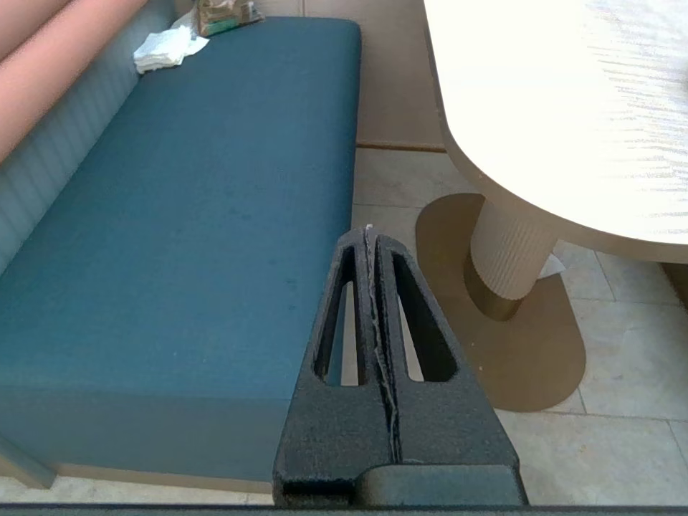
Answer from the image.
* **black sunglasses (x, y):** No black sunglasses visible.
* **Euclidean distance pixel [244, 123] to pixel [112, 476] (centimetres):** 73.0
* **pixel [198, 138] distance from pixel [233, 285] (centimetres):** 39.7
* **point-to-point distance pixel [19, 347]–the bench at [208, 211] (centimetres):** 33.1
